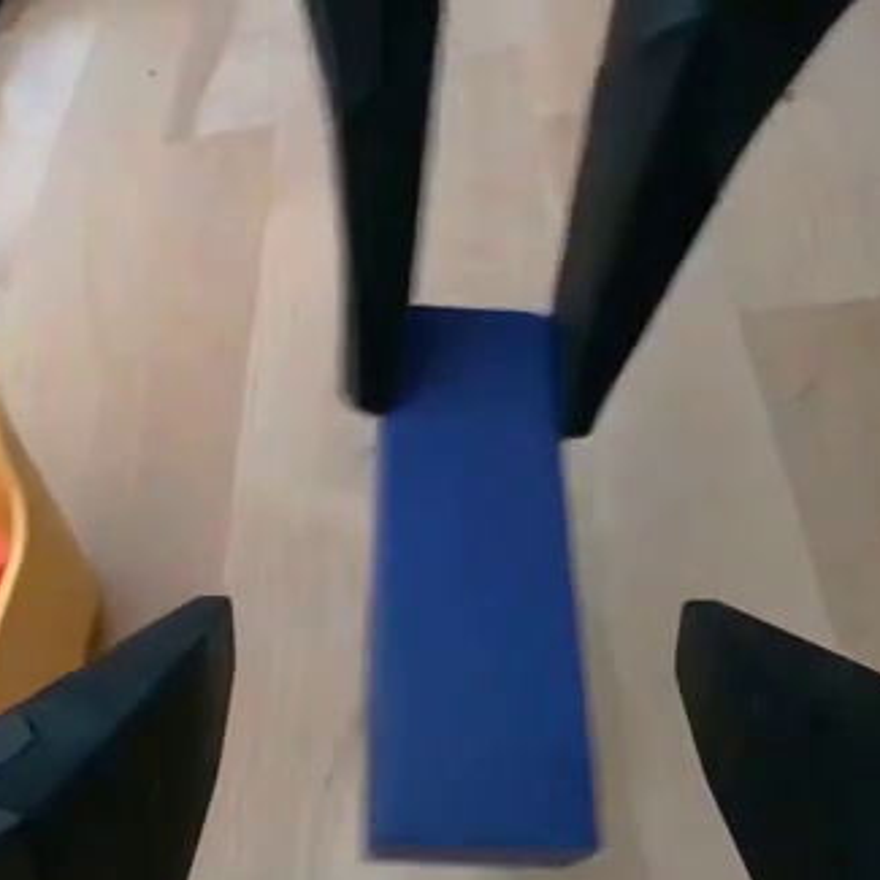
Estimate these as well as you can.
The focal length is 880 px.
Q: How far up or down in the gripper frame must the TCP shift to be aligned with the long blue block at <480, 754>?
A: 0.2 cm down
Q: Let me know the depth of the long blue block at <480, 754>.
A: 9.3 cm
